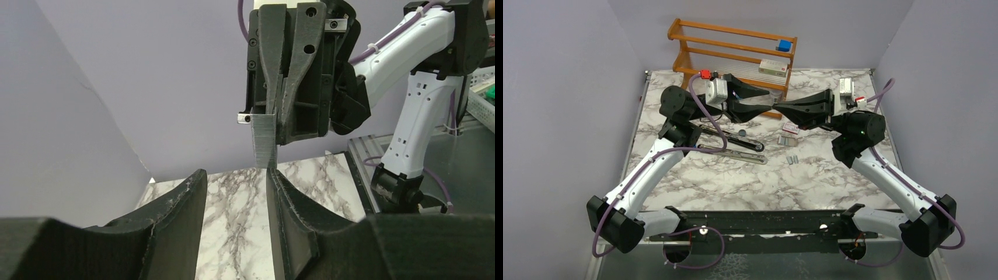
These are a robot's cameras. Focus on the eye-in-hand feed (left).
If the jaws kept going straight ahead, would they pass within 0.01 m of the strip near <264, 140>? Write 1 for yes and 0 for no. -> 0
